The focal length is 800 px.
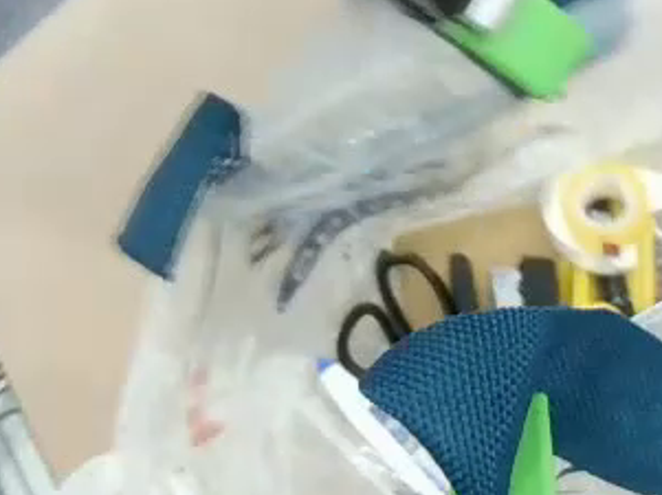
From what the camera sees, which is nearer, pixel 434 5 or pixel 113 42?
pixel 434 5

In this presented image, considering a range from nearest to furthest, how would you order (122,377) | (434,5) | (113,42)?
(434,5)
(122,377)
(113,42)

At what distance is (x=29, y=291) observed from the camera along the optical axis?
556 mm

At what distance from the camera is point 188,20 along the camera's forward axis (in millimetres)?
581

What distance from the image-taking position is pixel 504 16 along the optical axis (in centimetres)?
17.7

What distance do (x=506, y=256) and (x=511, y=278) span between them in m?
0.018

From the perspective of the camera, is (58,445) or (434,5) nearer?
(434,5)

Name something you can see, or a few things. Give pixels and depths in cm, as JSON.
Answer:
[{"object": "yellow roll", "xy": [605, 214], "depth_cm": 40.0}]

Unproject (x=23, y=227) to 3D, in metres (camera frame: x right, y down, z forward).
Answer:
(-0.235, -0.015, 0.574)

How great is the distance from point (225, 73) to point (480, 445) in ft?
1.556

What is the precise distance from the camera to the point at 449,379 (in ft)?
0.412

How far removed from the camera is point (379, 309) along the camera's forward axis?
0.459 meters

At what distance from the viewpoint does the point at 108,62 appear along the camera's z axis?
59.2cm

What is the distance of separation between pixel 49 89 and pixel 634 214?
1.488ft

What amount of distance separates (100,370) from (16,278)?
0.353 ft

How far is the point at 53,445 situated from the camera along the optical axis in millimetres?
515

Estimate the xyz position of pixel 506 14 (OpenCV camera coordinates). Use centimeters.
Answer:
(4.0, -5.4, 17.6)

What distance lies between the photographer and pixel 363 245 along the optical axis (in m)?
0.472
